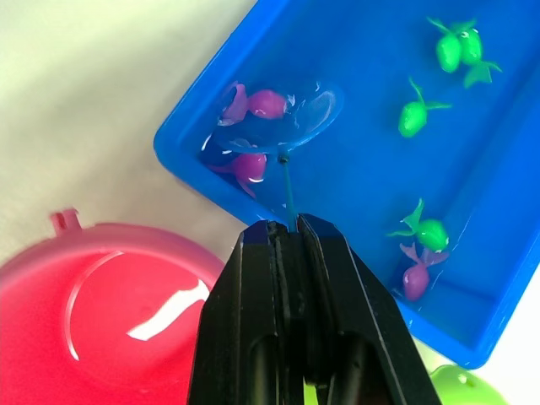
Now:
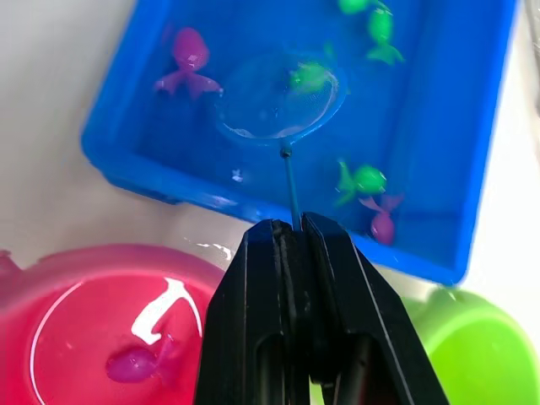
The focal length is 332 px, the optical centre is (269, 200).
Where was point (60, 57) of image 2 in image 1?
[159, 62]
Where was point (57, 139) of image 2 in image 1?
[139, 130]
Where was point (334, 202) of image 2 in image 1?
[372, 245]
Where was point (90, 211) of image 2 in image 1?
[149, 197]
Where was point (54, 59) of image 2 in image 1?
[154, 63]
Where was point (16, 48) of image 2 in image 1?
[128, 50]
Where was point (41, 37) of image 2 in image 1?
[149, 44]
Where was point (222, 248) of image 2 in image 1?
hidden
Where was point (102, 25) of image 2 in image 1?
[200, 40]
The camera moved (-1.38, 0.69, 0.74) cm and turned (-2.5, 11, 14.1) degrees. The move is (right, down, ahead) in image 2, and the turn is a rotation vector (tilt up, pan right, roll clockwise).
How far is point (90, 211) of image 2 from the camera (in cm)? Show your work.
Same point in image 1: (149, 197)
Lens distortion: small
Without the rotation = (149, 197) rotated by (2.5, -11, -14.1) degrees = (73, 222)
Parallax in x = 73 - 90 = -17 px
Pixels from centre = 73 - 269 = -196 px
Depth = (focal length × move right - pixels from centre × move ahead) / parallax = (332 × (-1.38) - (-196) × 0.74) / (-17) = (-458.16 - (-145.04)) / (-17) = -313.12 / (-17) = 18.4 cm
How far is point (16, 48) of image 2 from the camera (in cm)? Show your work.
Same point in image 1: (128, 50)
Lens distortion: small
Without the rotation = (128, 50) rotated by (2.5, -11, -14.1) degrees = (1, 66)
Parallax in y = 66 - 48 = 18 px
Pixels from centre = 66 - 200 = -134 px
Depth = (focal length × move down - pixels from centre × move ahead) / parallax = (332 × 0.69 - (-134) × 0.74) / 18 = (229.08 - (-99.16)) / 18 = 328.24 / 18 = 18.2 cm
